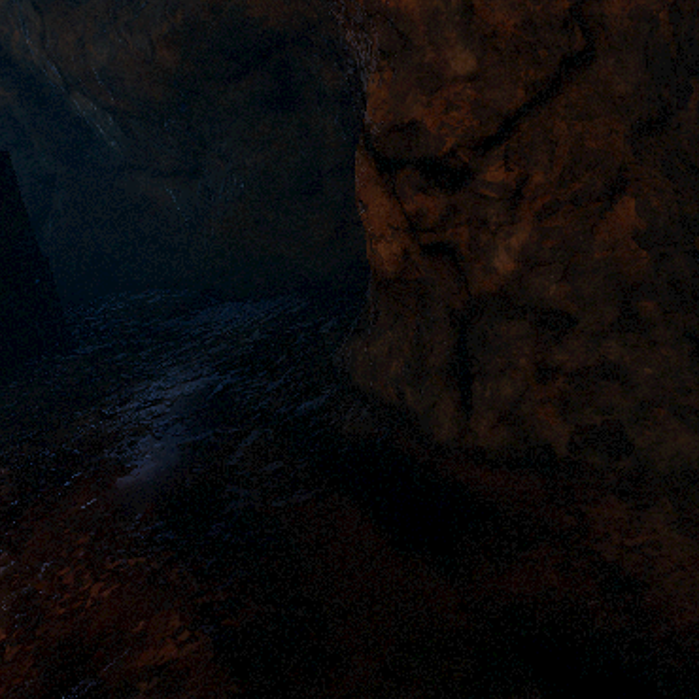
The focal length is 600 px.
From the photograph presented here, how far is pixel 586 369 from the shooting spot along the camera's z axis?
235cm

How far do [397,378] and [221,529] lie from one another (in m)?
1.06

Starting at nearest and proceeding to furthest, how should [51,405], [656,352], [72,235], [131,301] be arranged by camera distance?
[656,352] → [51,405] → [131,301] → [72,235]

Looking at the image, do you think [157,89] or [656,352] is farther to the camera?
[157,89]

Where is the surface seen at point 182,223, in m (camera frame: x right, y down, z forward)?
(-1.84, -1.43, 6.72)

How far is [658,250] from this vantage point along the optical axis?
2.31m

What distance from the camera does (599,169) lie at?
2.26 meters

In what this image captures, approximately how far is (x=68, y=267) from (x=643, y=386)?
21.7 feet

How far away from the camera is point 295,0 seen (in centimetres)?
467

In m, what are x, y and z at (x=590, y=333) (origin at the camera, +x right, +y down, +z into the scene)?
(0.97, -0.07, 2.37)

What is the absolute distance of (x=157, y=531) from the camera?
2.56 m

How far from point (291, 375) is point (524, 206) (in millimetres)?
1968

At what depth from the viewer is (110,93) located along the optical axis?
628 cm

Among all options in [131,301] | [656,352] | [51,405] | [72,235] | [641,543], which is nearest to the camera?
[641,543]

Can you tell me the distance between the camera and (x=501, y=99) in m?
2.32

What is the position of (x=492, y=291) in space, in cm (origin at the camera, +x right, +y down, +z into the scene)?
(62, -26, 255)

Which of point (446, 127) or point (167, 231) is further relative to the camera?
point (167, 231)

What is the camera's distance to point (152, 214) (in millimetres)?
6953

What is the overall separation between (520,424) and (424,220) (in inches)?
37.1

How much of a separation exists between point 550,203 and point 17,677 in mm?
2400

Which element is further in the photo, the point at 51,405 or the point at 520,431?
the point at 51,405

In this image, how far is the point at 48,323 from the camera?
531 cm

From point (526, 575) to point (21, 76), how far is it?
8194mm
